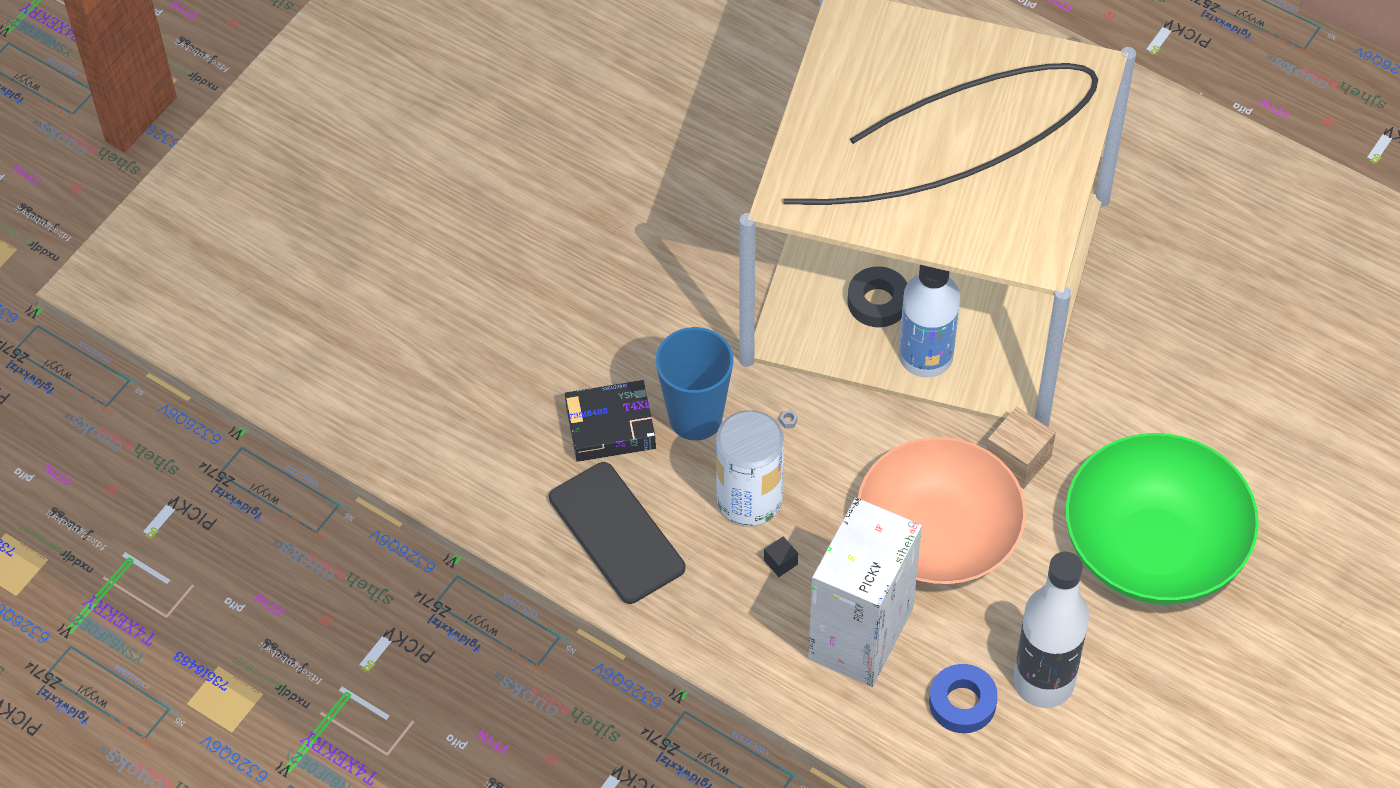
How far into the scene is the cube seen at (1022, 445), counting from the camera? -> 3.01 m
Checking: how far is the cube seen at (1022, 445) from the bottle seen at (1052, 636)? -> 0.28 m
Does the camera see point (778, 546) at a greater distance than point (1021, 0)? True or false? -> false
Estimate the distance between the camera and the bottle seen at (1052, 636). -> 2.79 m
